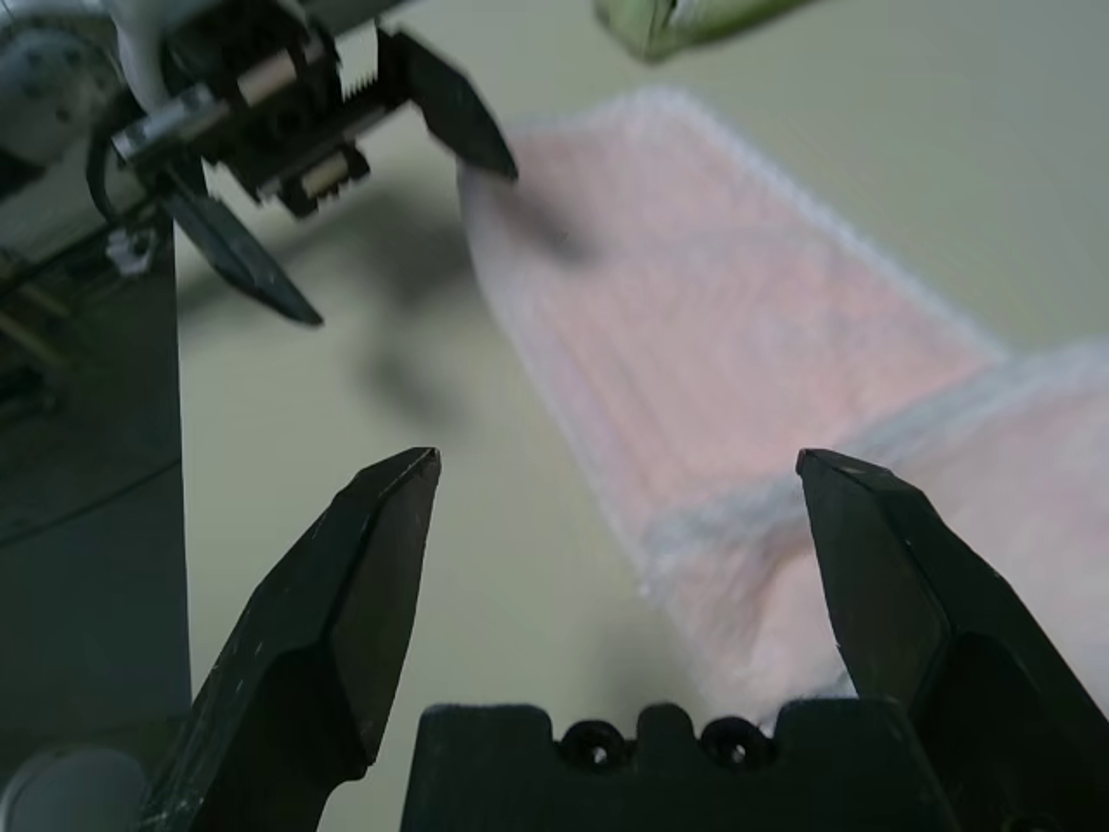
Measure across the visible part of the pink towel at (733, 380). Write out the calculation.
Real size: about 12.3 cm
Endpoints: (583, 463), (914, 282)
Apparent size = sqrt((914 - 583)^2 + (463 - 282)^2) = 377 px
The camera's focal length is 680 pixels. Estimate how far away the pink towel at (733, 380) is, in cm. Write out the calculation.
Depth = focal length * real size / apparent size = 680 * 12.3 / 377 = 22.2 cm
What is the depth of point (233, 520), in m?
0.248
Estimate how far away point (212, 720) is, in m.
0.067
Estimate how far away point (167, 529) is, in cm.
138.3
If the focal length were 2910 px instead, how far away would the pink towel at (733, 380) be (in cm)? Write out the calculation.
Depth = focal length * real size / apparent size = 2910 * 12.3 / 377 = 94.9 cm
